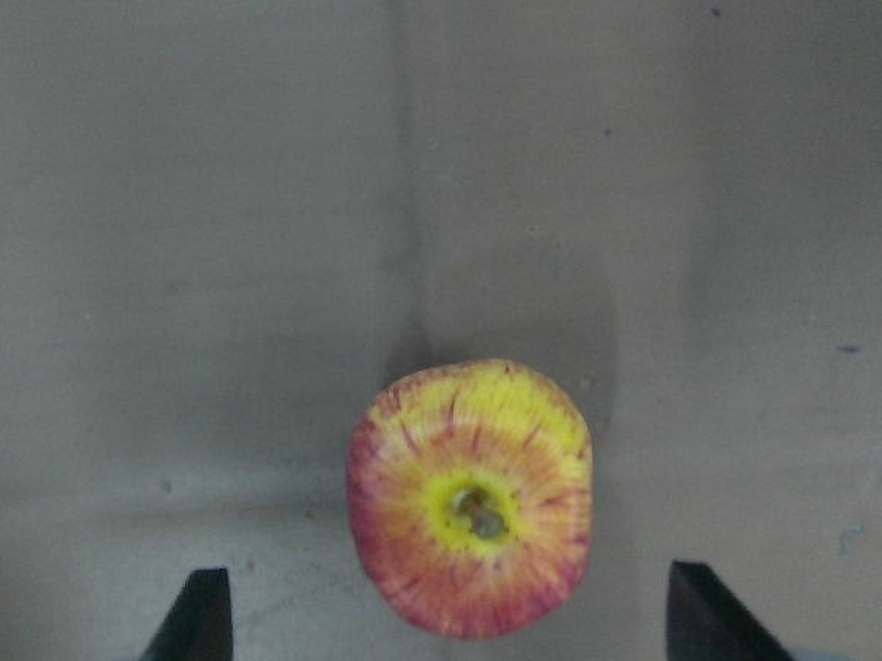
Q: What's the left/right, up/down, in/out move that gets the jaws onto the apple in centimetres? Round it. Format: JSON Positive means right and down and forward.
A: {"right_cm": 1, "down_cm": -3, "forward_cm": 1}
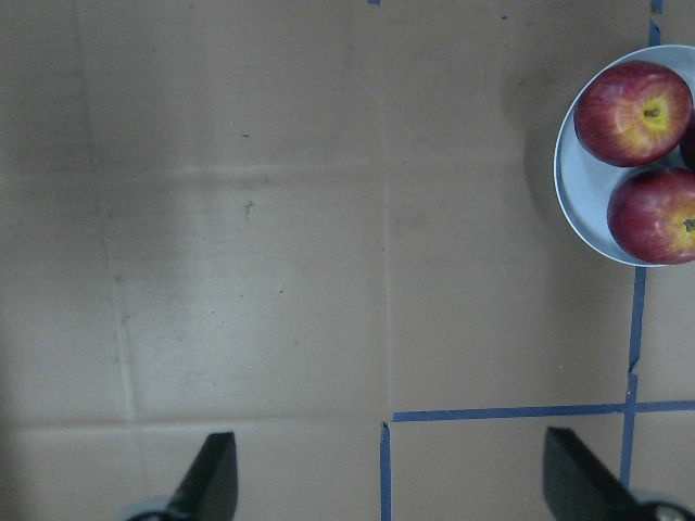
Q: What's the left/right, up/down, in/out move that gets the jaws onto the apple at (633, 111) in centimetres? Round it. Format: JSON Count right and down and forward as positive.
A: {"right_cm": 19, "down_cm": -14, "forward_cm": 22}
